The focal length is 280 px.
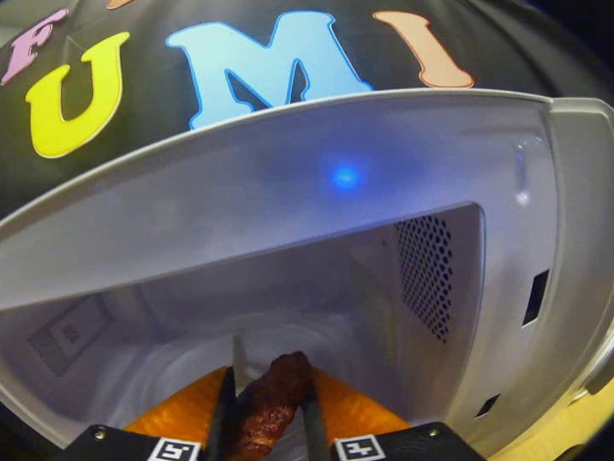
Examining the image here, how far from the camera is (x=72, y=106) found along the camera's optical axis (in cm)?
37.1

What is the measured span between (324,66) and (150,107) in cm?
32.0

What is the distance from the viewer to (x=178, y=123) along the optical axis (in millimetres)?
416

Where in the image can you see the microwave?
(311,196)

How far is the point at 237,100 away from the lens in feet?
1.38

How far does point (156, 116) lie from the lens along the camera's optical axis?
40.8 cm

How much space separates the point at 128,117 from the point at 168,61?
5.88 inches

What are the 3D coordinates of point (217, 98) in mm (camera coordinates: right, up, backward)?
(-143, 264, -416)

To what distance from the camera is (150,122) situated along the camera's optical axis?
0.41 m

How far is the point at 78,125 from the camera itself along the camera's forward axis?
1.256 ft

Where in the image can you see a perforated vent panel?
(426, 273)

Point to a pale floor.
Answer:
[191,359]

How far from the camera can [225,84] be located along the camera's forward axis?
41.3 centimetres

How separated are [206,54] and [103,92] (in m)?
0.22

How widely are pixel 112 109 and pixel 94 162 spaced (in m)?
0.12

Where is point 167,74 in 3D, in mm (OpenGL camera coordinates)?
(-238, 342, -395)

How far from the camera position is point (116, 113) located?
15.51 inches
